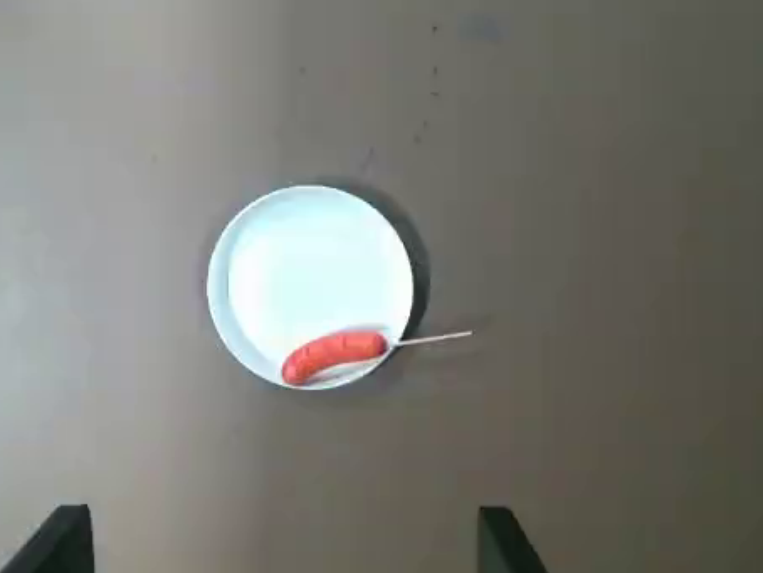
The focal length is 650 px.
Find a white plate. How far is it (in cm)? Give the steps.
Location: (310, 264)
Opposite edges: (212, 315), (400, 242)
Apparent span = √((400 − 212)² + (315 − 242)²) = 202 px
True span ≈ 18.3 cm
Distance = focal length × true span ÷ apparent span = 650 × 18.3 ÷ 202 = 58.9 cm
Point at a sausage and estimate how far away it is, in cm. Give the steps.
Location: (350, 345)
Opposite edges: (283, 371), (381, 335)
Apparent span = √((381 − 283)² + (371 − 335)²) = 104 px
True span ≈ 9.3 cm
Distance = focal length × true span ÷ apparent span = 650 × 9.3 ÷ 104 = 58.1 cm
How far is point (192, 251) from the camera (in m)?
0.60
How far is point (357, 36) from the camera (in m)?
0.57
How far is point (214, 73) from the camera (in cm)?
58.1
